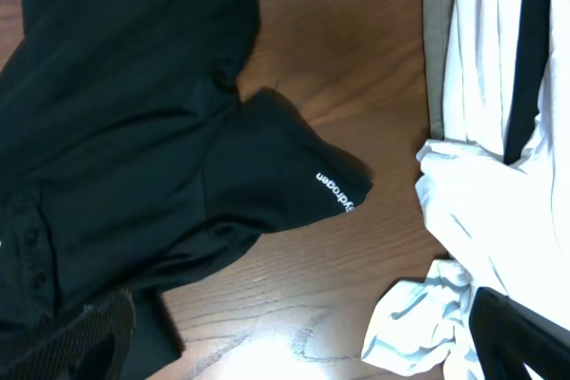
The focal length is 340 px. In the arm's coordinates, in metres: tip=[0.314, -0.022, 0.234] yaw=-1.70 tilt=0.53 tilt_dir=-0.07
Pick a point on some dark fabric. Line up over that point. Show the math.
Dark fabric: at (537, 40)
Spot straight below the gripper: (310, 248)
Offset right in the picture: about 0.210 m
Offset up in the picture: about 0.192 m
Picture right, in the arm's axes = (cos(yaw), sin(yaw)) = (cos(-1.70), sin(-1.70)) = (-0.129, -0.992)
Picture up, in the arm's axes = (-sin(yaw), cos(yaw)) = (0.992, -0.129)
Move = offset right * picture right + offset up * picture up = 0.210 * (-0.129, -0.992) + 0.192 * (0.992, -0.129) = (0.163, -0.233) m
Target = tip + move = (0.314, -0.022) + (0.163, -0.233) = (0.477, -0.255) m
Length of the move = sqrt(0.163^2 + (-0.233)^2) = 0.284 m
Lined up before the move (within 0.02 m)? 0.284 >= 0.02, so no
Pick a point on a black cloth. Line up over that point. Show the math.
Black cloth: at (136, 174)
Spot straight below the gripper: (310, 248)
Offset right in the picture: about -0.178 m
Offset up in the picture: about 0.074 m
Picture right, in the arm's axes = (cos(yaw), sin(yaw)) = (cos(-1.70), sin(-1.70)) = (-0.129, -0.992)
Picture up, in the arm's axes = (-sin(yaw), cos(yaw)) = (0.992, -0.129)
Move = offset right * picture right + offset up * picture up = -0.178 * (-0.129, -0.992) + 0.074 * (0.992, -0.129) = (0.096, 0.167) m
Target = tip + move = (0.314, -0.022) + (0.096, 0.167) = (0.410, 0.145) m
Length of the move = sqrt(0.096^2 + 0.167^2) = 0.193 m
Lined up before the move (within 0.02 m)? 0.193 >= 0.02, so no
